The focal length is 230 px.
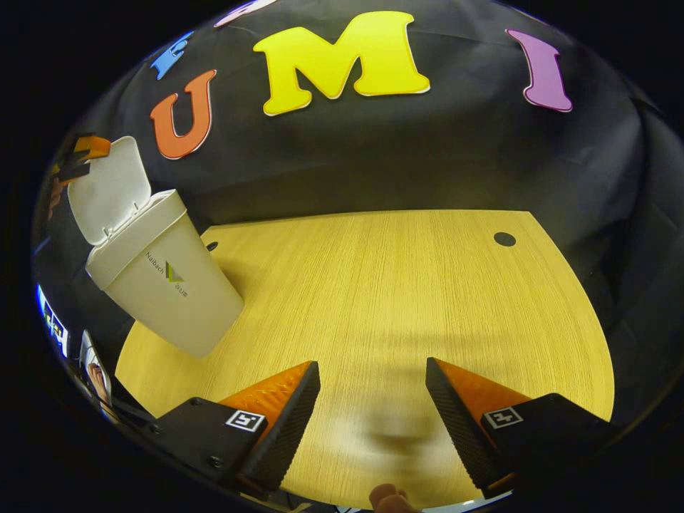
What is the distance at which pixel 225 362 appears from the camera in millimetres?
329

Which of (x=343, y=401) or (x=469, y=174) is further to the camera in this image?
(x=469, y=174)

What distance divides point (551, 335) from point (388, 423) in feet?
0.951

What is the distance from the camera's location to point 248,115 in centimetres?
40.4

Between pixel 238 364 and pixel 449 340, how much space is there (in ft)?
1.126

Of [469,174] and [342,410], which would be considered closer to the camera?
[342,410]

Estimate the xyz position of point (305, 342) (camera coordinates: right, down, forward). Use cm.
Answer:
(-6.0, 14.9, 32.9)

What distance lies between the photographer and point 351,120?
0.398 meters

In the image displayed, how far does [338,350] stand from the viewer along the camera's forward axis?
303 mm

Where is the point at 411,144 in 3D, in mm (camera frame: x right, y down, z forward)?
(140, -273, 419)

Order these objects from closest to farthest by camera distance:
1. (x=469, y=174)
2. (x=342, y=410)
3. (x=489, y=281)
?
(x=342, y=410)
(x=489, y=281)
(x=469, y=174)

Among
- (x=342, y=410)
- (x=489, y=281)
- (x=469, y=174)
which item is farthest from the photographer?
(x=469, y=174)

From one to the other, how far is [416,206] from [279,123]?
40.7 centimetres

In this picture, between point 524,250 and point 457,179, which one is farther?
point 457,179

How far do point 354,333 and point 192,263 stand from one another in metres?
0.279

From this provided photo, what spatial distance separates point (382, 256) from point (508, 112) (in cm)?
47.7

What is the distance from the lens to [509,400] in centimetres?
6.7

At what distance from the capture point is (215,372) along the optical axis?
313 mm

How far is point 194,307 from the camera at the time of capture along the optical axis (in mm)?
312

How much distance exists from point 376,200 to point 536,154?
0.442m

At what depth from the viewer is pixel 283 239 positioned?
58.2 cm

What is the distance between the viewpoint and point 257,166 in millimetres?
506

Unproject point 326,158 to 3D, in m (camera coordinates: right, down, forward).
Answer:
(-0.041, -0.251, 0.475)
